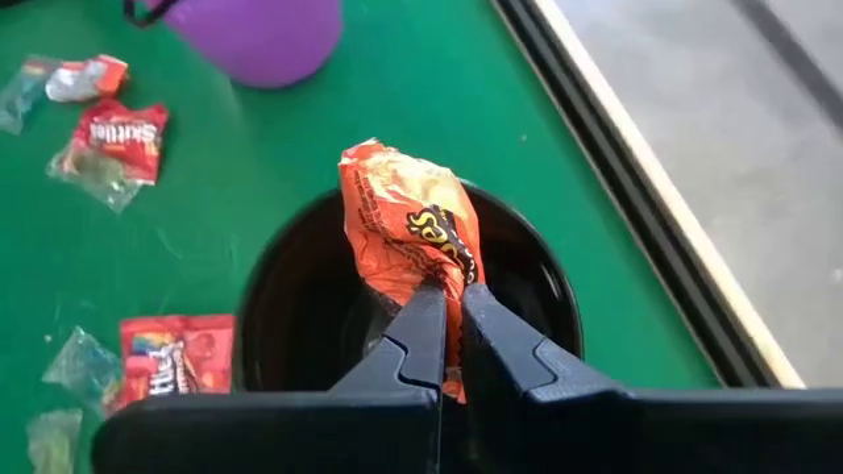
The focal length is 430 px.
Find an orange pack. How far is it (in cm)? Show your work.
Position in the image: (411, 217)
Endpoints: (355, 259), (478, 245)
Span in the image = √((478 − 355)² + (259 − 245)²) = 124 px
Actual span ≈ 3.3 cm
Depth = focal length × actual span / span in the image = 430 × 3.3 / 124 = 11.4 cm
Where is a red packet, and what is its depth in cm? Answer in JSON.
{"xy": [174, 346], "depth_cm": 29.0}
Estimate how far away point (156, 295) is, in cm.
31.4
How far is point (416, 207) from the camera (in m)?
0.107
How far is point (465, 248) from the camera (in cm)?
10.8
